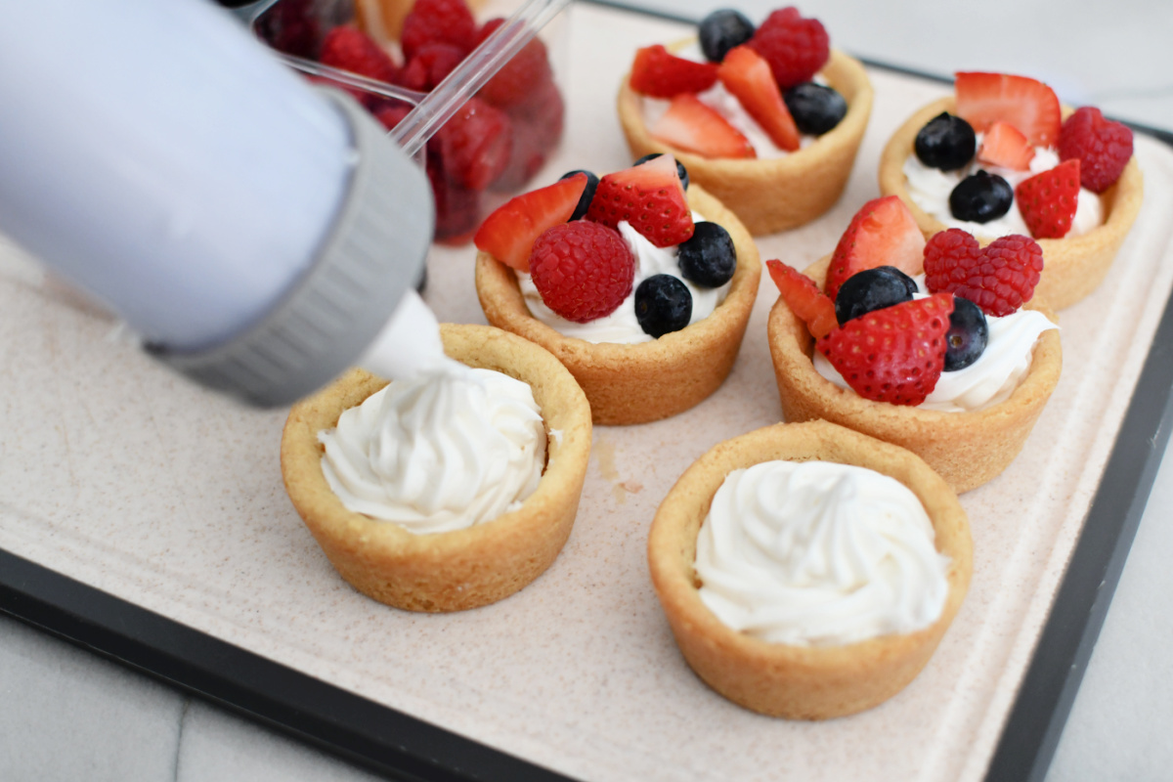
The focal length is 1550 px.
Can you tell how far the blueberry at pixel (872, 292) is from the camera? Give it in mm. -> The camera is 356 millimeters from the blueberry at pixel (872, 292).
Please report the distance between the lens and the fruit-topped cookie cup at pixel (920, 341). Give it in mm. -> Roughly 345 millimeters.
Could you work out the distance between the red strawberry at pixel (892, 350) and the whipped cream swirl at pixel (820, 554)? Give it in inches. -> It comes to 2.1 inches.
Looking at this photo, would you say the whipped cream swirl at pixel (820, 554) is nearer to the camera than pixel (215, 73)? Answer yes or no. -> no
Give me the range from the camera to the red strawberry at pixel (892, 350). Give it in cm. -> Around 34.6 centimeters.
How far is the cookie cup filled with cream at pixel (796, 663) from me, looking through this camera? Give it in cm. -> 31.2 centimeters.
